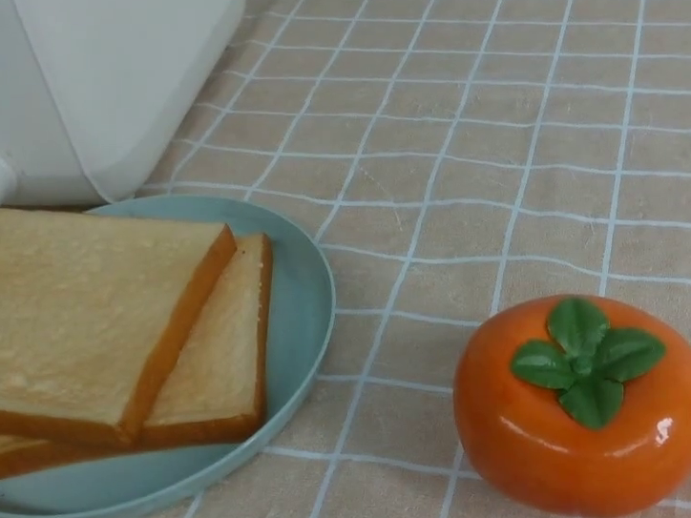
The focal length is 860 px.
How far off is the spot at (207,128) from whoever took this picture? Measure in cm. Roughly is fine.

55

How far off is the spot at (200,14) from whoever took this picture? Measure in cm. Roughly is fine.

54

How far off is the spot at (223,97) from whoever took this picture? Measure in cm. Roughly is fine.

58

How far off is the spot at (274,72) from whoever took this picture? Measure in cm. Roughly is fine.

59

